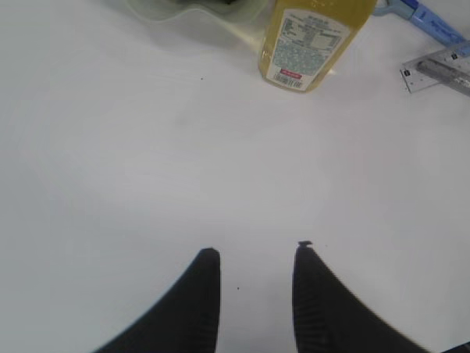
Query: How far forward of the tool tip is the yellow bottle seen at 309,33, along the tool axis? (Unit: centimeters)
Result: about 16.2 centimeters
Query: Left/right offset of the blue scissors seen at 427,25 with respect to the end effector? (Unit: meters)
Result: right: 0.162 meters
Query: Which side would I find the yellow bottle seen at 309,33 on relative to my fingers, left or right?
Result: right
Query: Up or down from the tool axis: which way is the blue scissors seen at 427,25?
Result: up
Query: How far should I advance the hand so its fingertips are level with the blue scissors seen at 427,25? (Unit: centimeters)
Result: about 28.9 centimeters
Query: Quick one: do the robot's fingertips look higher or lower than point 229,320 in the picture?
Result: higher
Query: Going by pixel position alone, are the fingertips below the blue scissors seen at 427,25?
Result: yes
